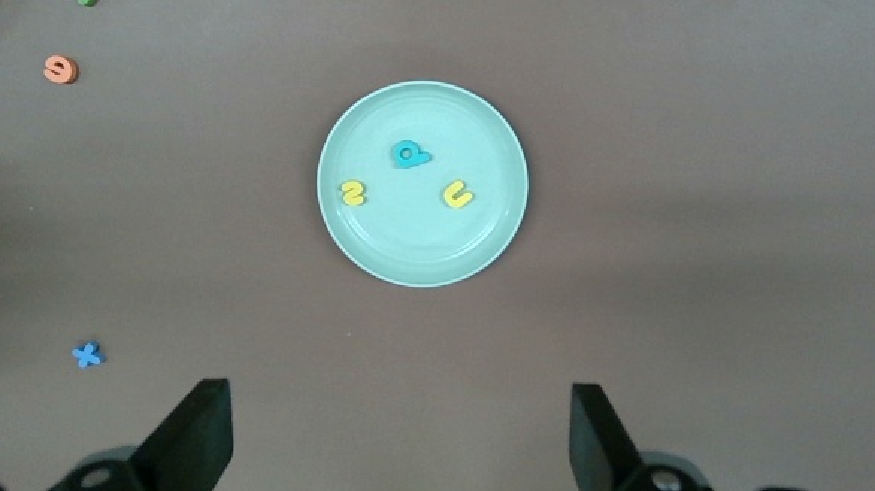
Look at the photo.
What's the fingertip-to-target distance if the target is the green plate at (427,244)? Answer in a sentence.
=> Distance from the claw tips to the green plate at (427,244) is estimated at 41.5 cm.
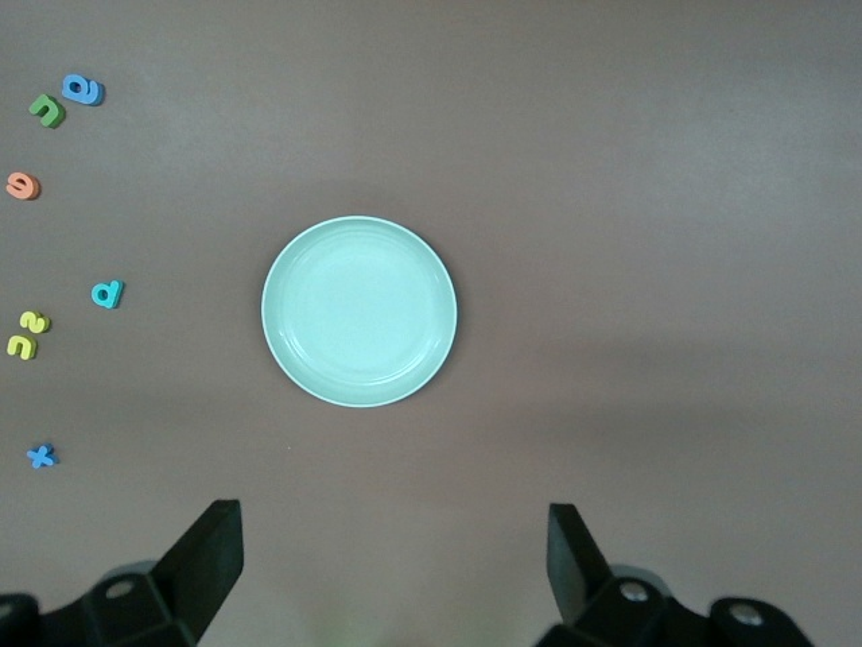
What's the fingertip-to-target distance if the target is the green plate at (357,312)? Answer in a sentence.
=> Distance from the claw tips to the green plate at (357,312) is estimated at 40.3 cm.
